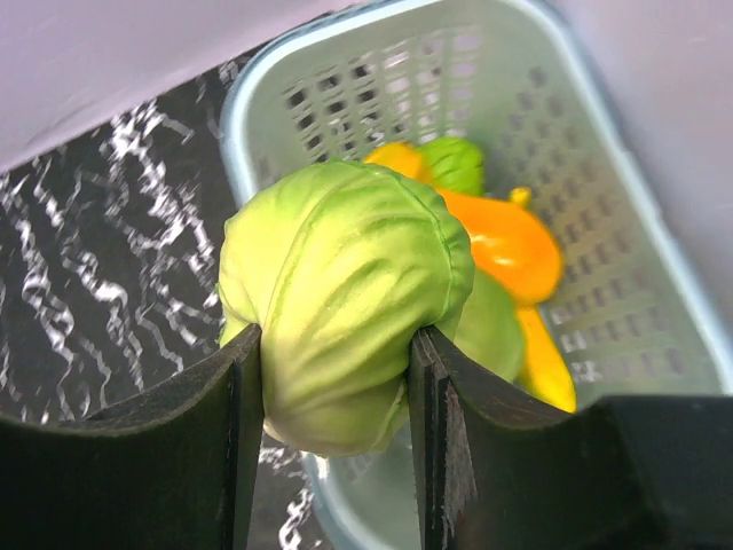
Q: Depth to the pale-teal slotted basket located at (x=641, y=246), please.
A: It's roughly 22.4 centimeters from the lens.
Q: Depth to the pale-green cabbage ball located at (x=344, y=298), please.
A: It's roughly 12.1 centimeters from the lens.
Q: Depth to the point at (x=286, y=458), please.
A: It's roughly 36.8 centimeters from the lens.
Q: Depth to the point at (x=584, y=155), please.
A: It's roughly 24.6 centimeters from the lens.
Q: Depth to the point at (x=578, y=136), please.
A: It's roughly 24.7 centimeters from the lens.
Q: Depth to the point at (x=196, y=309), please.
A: It's roughly 40.5 centimeters from the lens.
